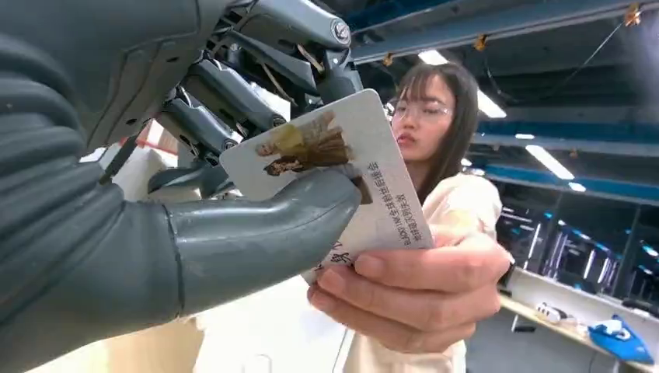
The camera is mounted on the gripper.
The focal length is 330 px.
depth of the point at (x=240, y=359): 33.5 cm.
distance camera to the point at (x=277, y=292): 34.5 cm.
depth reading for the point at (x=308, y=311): 37.0 cm.
